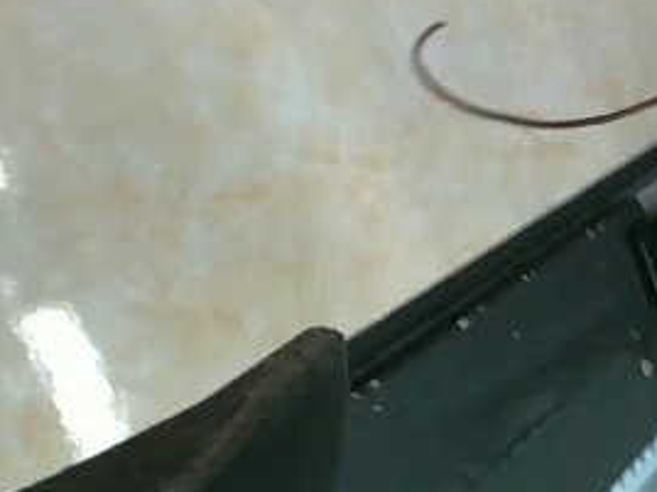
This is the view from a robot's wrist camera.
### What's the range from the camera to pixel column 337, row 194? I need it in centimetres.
37.1 centimeters

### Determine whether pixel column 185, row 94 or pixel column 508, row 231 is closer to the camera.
Pixel column 185, row 94

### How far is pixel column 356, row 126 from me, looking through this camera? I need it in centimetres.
38.1 centimeters

